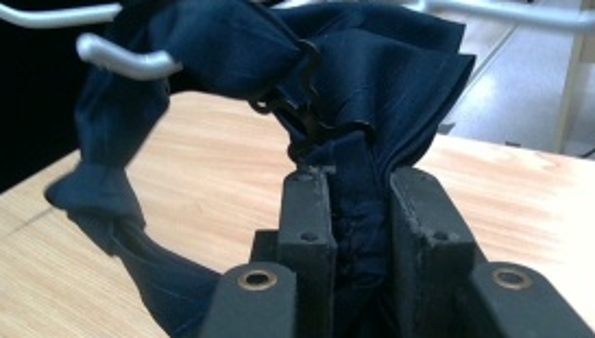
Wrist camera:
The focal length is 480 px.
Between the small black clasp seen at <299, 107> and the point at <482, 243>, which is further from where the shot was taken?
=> The point at <482, 243>
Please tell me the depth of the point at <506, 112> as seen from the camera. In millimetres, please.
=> About 1731 mm
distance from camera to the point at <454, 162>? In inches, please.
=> About 16.2 in
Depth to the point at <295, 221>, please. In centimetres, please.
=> About 8.1 cm
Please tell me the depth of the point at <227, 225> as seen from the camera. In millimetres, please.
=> About 382 mm
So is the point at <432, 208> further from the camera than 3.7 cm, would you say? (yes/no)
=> Yes
